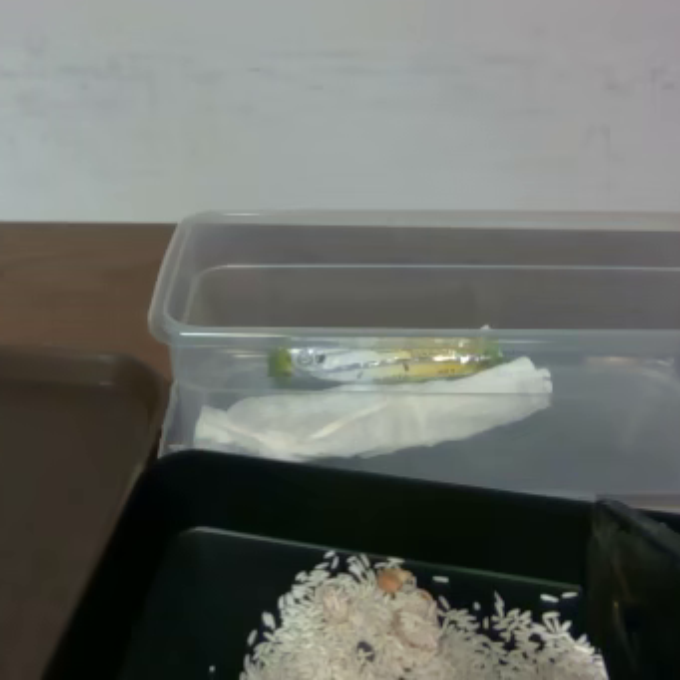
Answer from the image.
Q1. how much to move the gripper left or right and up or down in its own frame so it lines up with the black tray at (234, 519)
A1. It's 10 millimeters to the left and 139 millimeters down in the gripper's frame.

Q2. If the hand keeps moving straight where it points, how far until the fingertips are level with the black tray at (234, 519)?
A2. 163 millimeters along the approach axis.

